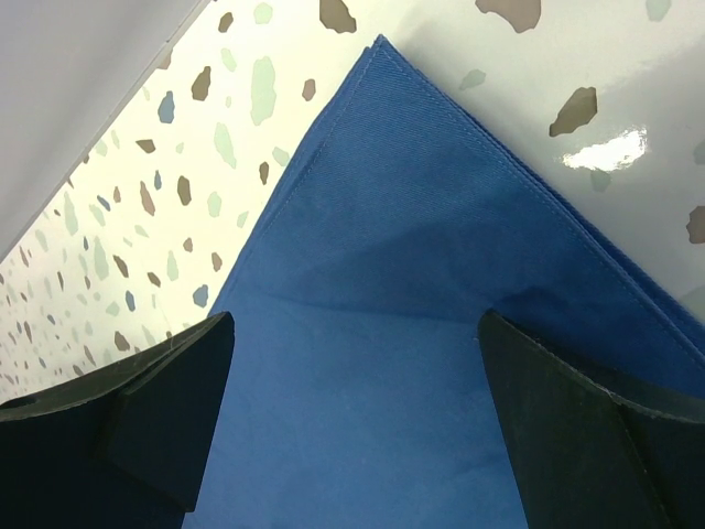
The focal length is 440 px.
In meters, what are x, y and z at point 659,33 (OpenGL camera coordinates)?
(0.072, 0.058, -0.104)

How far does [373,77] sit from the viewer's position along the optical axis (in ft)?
0.476

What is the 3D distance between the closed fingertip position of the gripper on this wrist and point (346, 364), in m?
0.046

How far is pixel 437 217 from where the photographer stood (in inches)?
5.73

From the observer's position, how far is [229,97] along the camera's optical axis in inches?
7.56

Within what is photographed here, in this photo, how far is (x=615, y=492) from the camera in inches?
2.85

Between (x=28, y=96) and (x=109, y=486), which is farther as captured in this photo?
(x=28, y=96)

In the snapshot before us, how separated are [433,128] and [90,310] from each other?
32.3 cm

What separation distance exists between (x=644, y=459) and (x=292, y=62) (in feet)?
0.544

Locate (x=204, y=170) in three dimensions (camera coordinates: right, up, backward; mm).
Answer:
(-78, 50, -215)

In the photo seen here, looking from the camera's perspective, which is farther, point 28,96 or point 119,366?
point 28,96

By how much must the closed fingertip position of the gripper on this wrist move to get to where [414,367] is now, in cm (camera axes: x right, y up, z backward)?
(2.2, -2.0, -2.0)

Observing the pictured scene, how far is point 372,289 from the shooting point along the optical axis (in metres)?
0.170

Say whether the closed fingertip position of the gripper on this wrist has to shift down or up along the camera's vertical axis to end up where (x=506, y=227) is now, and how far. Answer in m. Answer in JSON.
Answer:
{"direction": "up", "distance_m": 0.031}

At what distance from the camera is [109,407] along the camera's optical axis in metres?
0.077

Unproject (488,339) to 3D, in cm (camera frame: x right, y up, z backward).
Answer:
(4.2, -2.3, -14.3)

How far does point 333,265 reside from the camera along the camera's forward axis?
0.177 m

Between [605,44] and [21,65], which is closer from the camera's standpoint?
[605,44]

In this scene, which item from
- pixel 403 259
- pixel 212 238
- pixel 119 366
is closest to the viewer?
pixel 119 366

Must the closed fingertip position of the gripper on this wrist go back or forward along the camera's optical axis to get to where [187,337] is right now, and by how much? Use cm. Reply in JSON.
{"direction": "back", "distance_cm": 3.3}

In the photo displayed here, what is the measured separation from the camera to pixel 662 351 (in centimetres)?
11.9

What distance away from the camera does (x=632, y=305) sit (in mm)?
121

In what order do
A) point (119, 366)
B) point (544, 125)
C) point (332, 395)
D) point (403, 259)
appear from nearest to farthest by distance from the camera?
point (119, 366) → point (544, 125) → point (403, 259) → point (332, 395)

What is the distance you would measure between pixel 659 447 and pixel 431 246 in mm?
96

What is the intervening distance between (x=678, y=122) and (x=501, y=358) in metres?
0.077

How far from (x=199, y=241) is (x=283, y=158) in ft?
0.263

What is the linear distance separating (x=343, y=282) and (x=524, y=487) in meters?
0.097
